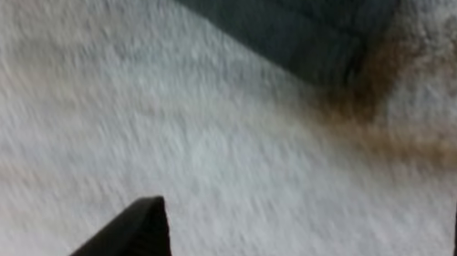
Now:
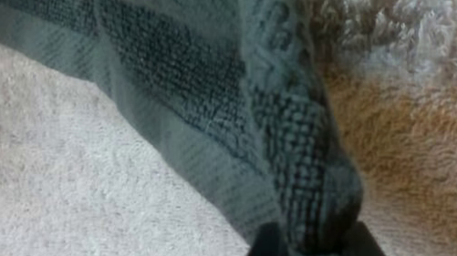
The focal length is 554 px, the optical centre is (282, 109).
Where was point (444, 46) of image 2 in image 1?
out of view
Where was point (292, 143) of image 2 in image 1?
moved
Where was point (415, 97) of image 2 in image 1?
out of view
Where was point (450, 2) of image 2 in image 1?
out of view
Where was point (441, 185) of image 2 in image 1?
out of view
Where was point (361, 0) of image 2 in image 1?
out of view
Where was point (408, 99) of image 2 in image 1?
out of view
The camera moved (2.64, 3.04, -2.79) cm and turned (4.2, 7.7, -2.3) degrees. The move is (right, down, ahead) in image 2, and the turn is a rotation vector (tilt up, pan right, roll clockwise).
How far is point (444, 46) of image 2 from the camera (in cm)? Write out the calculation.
Match in image 1: out of view, so can't triangulate
Estimated depth ≈ 17.7 cm
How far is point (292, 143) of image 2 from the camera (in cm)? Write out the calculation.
Match in image 1: it moved, so can't triangulate
Estimated depth ≈ 10.3 cm
